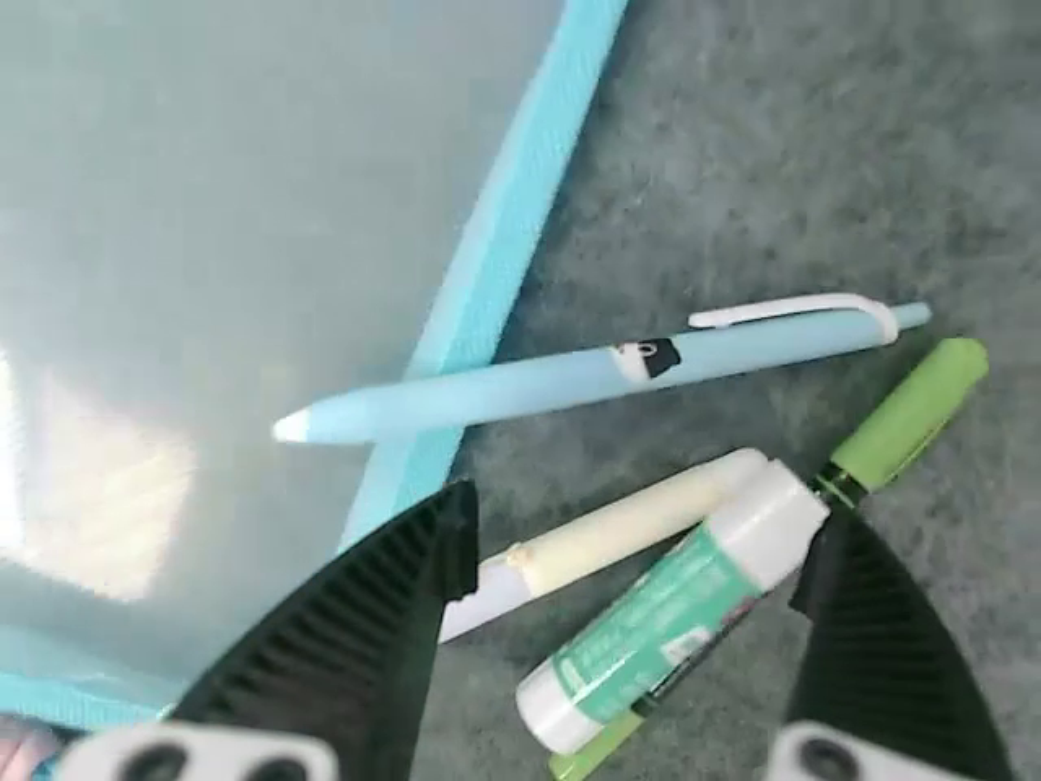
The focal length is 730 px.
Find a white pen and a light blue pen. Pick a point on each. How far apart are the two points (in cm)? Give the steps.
White pen: at (618, 527), depth ≈ 17.3 cm
Light blue pen: at (602, 375), depth ≈ 15.6 cm
Offset in the image plane ≈ 3.6 cm
Depth offset = 17.3 - 15.6 = 1.7 cm
Total distance = √(offset in the image plane² + depth offset²) = √(3.6² + 1.7²) = 4.0 cm
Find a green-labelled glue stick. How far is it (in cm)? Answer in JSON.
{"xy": [692, 610], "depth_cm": 16.2}
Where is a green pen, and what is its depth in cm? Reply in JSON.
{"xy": [903, 415], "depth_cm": 17.0}
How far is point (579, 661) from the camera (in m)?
0.171
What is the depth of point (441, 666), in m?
0.183
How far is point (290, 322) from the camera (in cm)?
17.2
